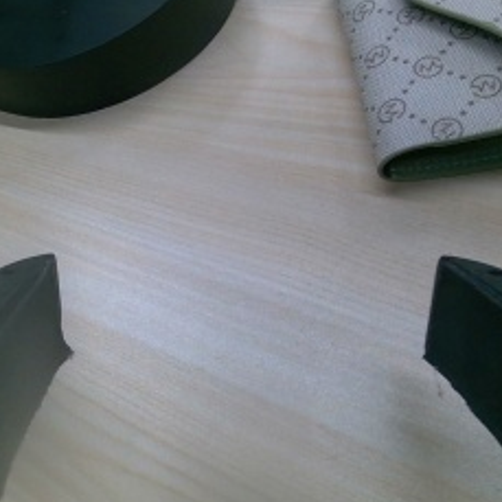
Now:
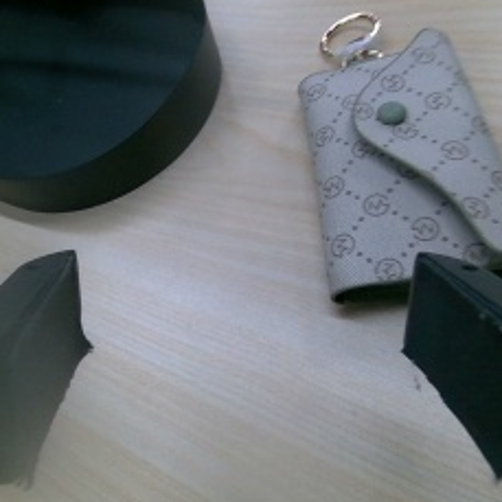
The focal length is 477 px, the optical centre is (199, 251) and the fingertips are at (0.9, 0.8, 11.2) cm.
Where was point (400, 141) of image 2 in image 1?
out of view
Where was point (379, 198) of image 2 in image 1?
[432, 60]
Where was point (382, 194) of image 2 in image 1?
[434, 56]
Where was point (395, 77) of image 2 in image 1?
out of view
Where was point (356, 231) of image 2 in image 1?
[406, 94]
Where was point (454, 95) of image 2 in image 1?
out of view
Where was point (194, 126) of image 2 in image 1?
[216, 17]
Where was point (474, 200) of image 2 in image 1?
out of view
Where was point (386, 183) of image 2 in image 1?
[439, 45]
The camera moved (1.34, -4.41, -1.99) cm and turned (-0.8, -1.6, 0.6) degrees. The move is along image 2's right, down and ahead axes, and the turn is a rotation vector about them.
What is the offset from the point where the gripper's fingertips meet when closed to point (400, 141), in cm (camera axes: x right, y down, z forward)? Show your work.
Match in image 1: out of view, so can't triangulate
Depth ≈ 16.5 cm
Right of the camera = (x − centre x) × depth / focal length = (400 − 199) × 16.5 / 477 = 7.0 cm
Down from the camera = (y − centre y) × depth / focal length = (141 − 251) × 16.5 / 477 = -3.8 cm
Offset = (right, down, depth) − fingertips = (7.0, -3.8, 16.5) − (0.9, 0.8, 11.2) = (6.1, -4.6, 5.3) cm
Between the fingers? no
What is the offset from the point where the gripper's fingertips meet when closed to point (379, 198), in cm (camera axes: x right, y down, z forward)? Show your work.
Match in image 1: (432, 60)
Lens distortion: small
Corrected for the turn = (432, 60) rotated by (0.8, 1.6, -0.6) degrees = (448, 47)
Parallax in y = 47 − 198 = -151 px
Pixels from centre = 47 − 251 = -204 px
Depth = (focal length × move down − pixels from centre × move ahead) / parallax = (477 × (-4.41) − (-204) × (-1.99)) / (-151) = (-2103.57 − 405.96) / (-151) = -2509.53 / (-151) = 16.6 cm
Right of the camera = (x − centre x) × depth / focal length = (379 − 199) × 16.6 / 477 = 6.3 cm
Down from the camera = (y − centre y) × depth / focal length = (198 − 251) × 16.6 / 477 = -1.8 cm
Offset = (right, down, depth) − fingertips = (6.3, -1.8, 16.6) − (0.9, 0.8, 11.2) = (5.4, -2.6, 5.4) cm
Between the fingers? no
